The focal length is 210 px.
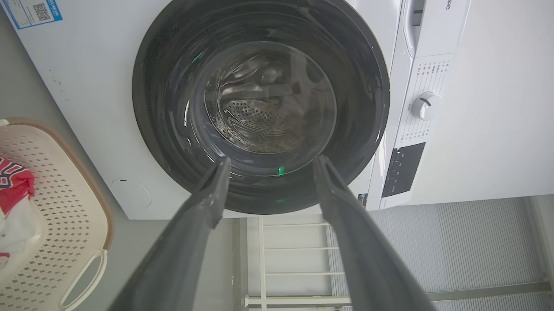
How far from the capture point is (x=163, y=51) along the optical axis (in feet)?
1.19

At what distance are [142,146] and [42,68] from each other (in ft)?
0.82

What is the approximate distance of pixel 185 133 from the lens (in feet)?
1.50

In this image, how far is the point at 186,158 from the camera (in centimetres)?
46.9

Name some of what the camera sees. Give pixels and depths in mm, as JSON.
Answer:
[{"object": "white dial", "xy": [426, 105], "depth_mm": 419}]

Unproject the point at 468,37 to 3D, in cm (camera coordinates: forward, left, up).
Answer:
(39.4, -37.5, 21.6)

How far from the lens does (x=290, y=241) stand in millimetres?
1816

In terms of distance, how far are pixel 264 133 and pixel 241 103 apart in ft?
0.30

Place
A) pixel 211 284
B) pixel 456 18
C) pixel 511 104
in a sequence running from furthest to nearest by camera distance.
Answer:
pixel 211 284
pixel 511 104
pixel 456 18

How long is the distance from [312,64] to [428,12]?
215 mm

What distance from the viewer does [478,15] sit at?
0.37 metres

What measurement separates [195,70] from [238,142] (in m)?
0.21

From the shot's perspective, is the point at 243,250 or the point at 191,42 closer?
the point at 191,42

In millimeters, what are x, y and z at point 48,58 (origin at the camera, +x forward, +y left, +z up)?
(400, 458, 181)

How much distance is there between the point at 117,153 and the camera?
511mm

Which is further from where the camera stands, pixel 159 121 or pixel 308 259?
pixel 308 259

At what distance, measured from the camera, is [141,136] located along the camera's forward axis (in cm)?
48.3

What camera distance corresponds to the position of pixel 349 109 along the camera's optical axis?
42.2cm
